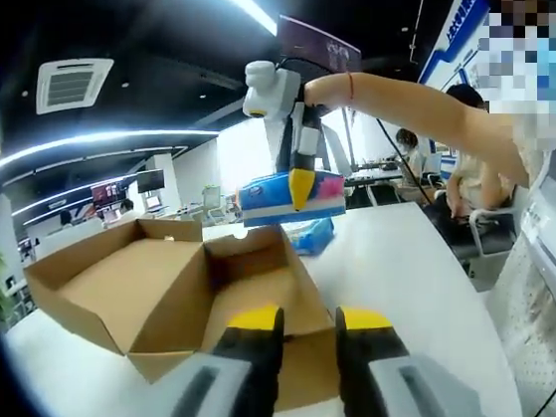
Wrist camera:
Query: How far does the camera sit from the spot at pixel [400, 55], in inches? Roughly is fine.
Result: Around 98 inches.
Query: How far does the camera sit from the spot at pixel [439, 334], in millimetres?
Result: I'd estimate 137 millimetres.
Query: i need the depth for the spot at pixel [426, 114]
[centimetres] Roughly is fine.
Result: Roughly 22 centimetres from the viewpoint.
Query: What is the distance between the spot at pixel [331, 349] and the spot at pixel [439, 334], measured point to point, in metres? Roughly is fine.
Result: About 0.14 metres apart.
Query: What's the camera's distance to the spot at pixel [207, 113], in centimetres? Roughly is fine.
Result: Around 425 centimetres.
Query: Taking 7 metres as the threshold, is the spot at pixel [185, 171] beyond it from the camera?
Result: Nope.
